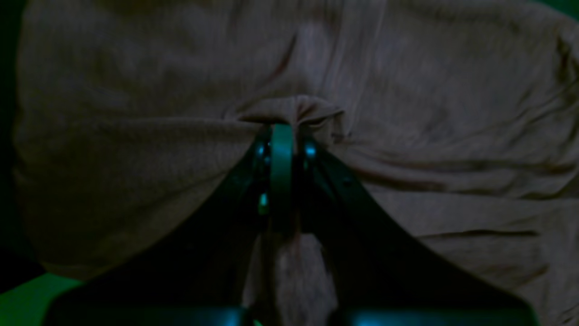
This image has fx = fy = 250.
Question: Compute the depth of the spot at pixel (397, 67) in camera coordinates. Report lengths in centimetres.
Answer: 15.1 centimetres

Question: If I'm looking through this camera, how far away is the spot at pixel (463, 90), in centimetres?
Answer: 15.0 centimetres

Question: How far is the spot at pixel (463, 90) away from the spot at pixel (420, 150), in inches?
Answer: 1.7 inches

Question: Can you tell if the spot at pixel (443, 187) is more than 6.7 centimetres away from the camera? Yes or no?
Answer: yes

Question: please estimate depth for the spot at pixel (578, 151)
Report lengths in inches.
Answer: 5.9 inches

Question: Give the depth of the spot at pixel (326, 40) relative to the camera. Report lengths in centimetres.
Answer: 15.1 centimetres

